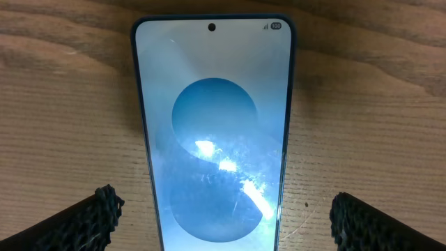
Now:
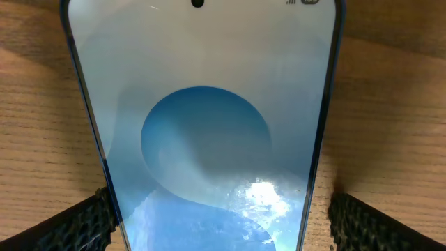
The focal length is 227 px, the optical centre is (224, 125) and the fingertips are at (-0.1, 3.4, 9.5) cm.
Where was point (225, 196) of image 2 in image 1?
[226, 156]
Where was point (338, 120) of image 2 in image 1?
[302, 103]
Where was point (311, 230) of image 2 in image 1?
[290, 189]
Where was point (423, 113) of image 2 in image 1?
[357, 98]
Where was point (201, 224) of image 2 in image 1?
[209, 178]
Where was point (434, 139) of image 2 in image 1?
[367, 117]
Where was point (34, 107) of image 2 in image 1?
[100, 95]
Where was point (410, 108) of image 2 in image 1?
[348, 95]
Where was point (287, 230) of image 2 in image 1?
[271, 183]
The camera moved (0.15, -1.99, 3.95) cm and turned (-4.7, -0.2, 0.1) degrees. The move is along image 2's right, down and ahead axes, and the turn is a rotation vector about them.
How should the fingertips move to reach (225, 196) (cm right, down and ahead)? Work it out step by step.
Same point in image 1: (226, 156)
Lens distortion: small
With the camera's turn undone = (226, 156) rotated by (4.7, 0.2, -0.1) degrees = (227, 137)
Shift in y = 137 - 196 = -59 px
Pixels from centre = 137 - 125 = 12 px
Depth = (focal length * move down - pixels from centre * move ahead) / shift = (227 * (-1.99) - 12 * 3.95) / (-59) = (-451.73 - 47.4) / (-59) = -499.13 / (-59) = 8.5 cm
Right of the camera = (x - centre x) * depth / focal length = (225 - 224) * 8.5 / 227 = 0.0 cm
Down from the camera = (y - centre y) * depth / focal length = (196 - 125) * 8.5 / 227 = 2.7 cm
Offset = (right, down, depth) - fingertips = (0.0, 2.7, 8.5) - (-0.1, 3.4, 9.5) = (0.1, -0.7, -1.0) cm
Between the fingers? maybe
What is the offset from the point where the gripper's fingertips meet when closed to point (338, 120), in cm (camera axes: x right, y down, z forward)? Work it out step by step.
Same point in image 1: (302, 103)
Lens distortion: small
With the camera's turn undone = (302, 103) rotated by (4.7, 0.2, -0.1) degrees = (304, 84)
Shift in y = 84 - 120 = -36 px
Pixels from centre = 84 - 125 = -41 px
Depth = (focal length * move down - pixels from centre * move ahead) / shift = (227 * (-1.99) - (-41) * 3.95) / (-36) = (-451.73 - (-161.95)) / (-36) = -289.78 / (-36) = 8.0 cm
Right of the camera = (x - centre x) * depth / focal length = (338 - 224) * 8.0 / 227 = 4.0 cm
Down from the camera = (y - centre y) * depth / focal length = (120 - 125) * 8.0 / 227 = -0.2 cm
Offset = (right, down, depth) - fingertips = (4.0, -0.2, 8.0) - (-0.1, 3.4, 9.5) = (4.1, -3.6, -1.5) cm
Between the fingers? no
